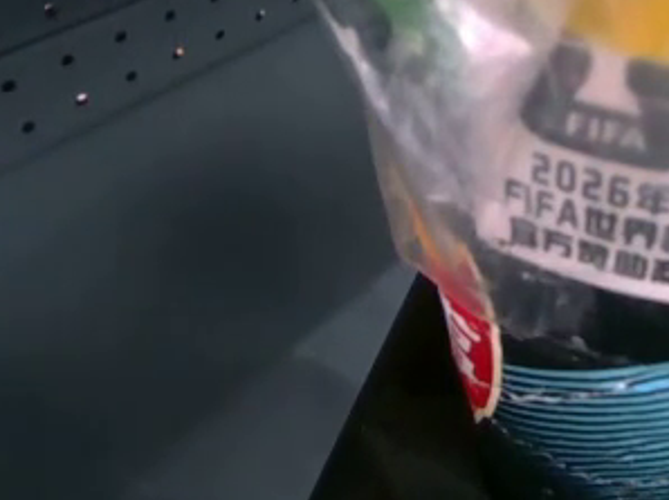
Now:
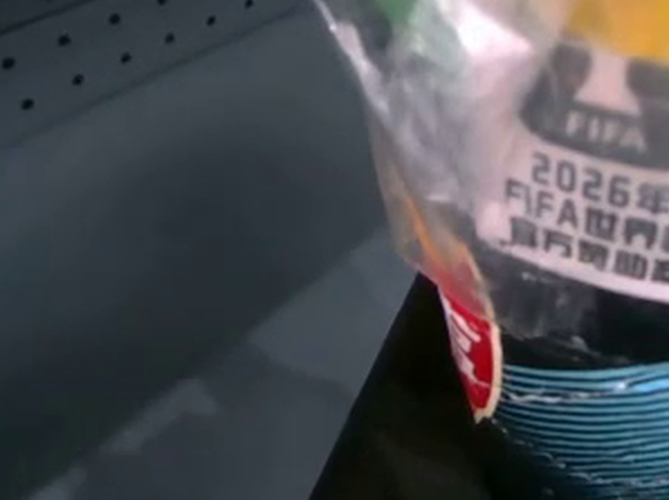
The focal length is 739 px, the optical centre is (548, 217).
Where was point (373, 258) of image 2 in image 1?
[392, 289]
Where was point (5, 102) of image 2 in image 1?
[5, 125]
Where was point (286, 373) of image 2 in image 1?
[304, 415]
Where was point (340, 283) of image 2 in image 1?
[357, 317]
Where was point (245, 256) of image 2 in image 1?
[259, 288]
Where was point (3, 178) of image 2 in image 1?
[3, 205]
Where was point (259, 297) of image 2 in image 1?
[274, 332]
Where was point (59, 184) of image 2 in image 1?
[63, 212]
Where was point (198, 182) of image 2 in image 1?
[208, 208]
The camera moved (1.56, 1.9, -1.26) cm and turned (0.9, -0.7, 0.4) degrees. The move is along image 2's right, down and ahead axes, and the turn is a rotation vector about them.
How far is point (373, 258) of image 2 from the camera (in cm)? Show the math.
Match in image 1: (392, 289)
Lens distortion: small
Corrected for the turn = (392, 289) rotated by (-0.9, 0.7, -0.4) degrees = (402, 302)
Shift in y = 302 - 258 = 44 px
Pixels from centre = 302 - 217 = 85 px
Depth = (focal length * move down - pixels from centre * move ahead) / shift = (739 * 1.9 - 85 * (-1.26)) / 44 = (1404.1 - (-107.1)) / 44 = 1511.2 / 44 = 34.3 cm
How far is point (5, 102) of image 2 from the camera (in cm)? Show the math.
Match in image 1: (5, 125)
Lens distortion: too large to triangulate
Depth by eye: about 32.2 cm
